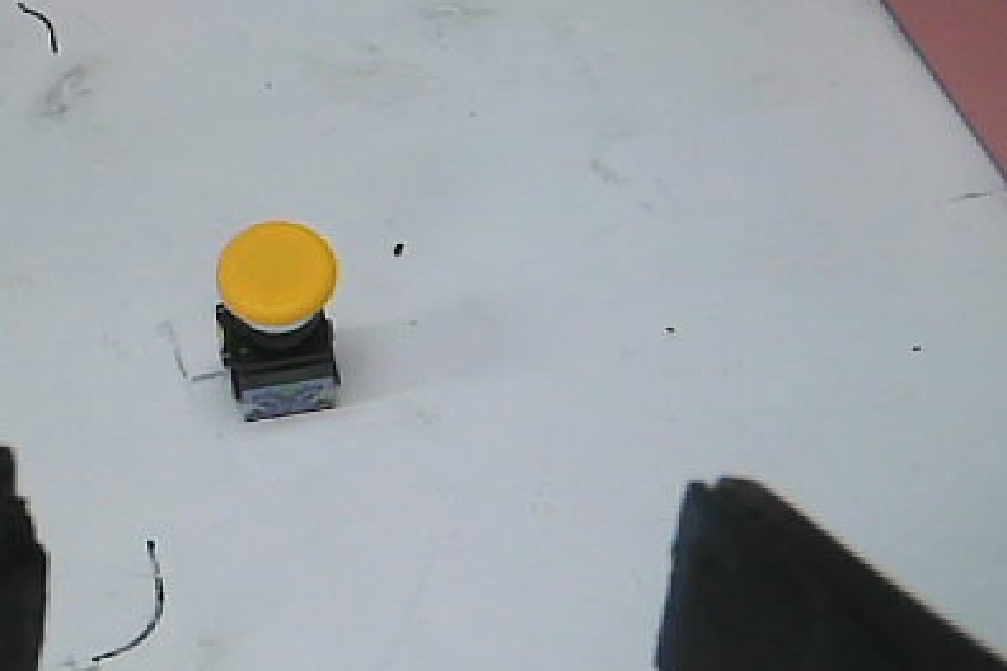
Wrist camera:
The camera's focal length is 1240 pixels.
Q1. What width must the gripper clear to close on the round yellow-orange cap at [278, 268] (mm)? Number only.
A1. 36

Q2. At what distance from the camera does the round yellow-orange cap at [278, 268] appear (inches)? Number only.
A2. 15.0

